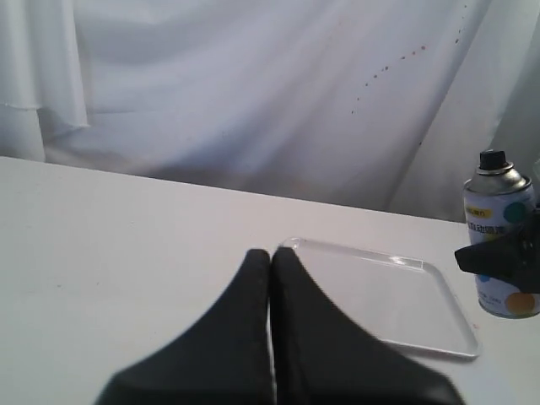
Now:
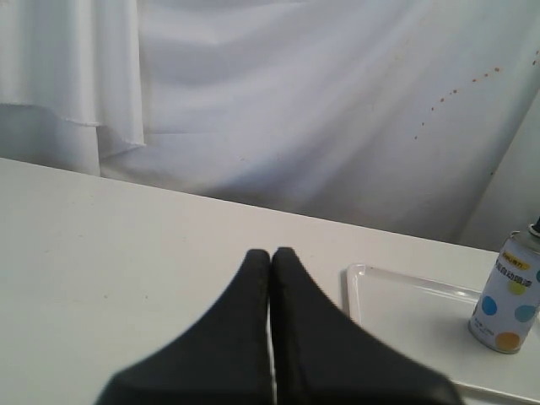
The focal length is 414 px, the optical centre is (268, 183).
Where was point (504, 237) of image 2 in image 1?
[428, 201]
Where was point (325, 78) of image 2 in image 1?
[264, 57]
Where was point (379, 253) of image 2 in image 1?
[314, 225]
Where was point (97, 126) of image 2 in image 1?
[38, 109]
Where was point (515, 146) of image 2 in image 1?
[438, 118]
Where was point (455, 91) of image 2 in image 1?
[386, 68]
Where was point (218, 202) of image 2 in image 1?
[165, 183]
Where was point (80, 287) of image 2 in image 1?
[32, 278]
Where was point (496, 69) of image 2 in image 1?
[422, 47]
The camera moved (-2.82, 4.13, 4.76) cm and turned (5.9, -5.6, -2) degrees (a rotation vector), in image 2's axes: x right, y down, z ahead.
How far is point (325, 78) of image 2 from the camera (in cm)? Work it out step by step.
Same point in image 1: (264, 57)
Lens distortion: small
Corrected for the turn = (264, 57) rotated by (-5.9, 5.6, 2) degrees = (308, 103)
Parallax in y = 103 - 78 = 25 px
Pixels from centre = 103 - 183 = -80 px
Depth = (focal length * move down - pixels from centre * move ahead) / parallax = (414 * 4.13 - (-80) * 4.76) / 25 = (1709.82 - (-380.8)) / 25 = 2090.62 / 25 = 83.6 cm
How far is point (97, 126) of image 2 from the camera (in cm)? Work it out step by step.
Same point in image 1: (38, 109)
Lens distortion: small
Corrected for the turn = (38, 109) rotated by (-5.9, 5.6, 2) degrees = (93, 148)
Parallax in y = 148 - 126 = 22 px
Pixels from centre = 148 - 183 = -35 px
Depth = (focal length * move down - pixels from centre * move ahead) / parallax = (414 * 4.13 - (-35) * 4.76) / 22 = (1709.82 - (-166.6)) / 22 = 1876.42 / 22 = 85.3 cm
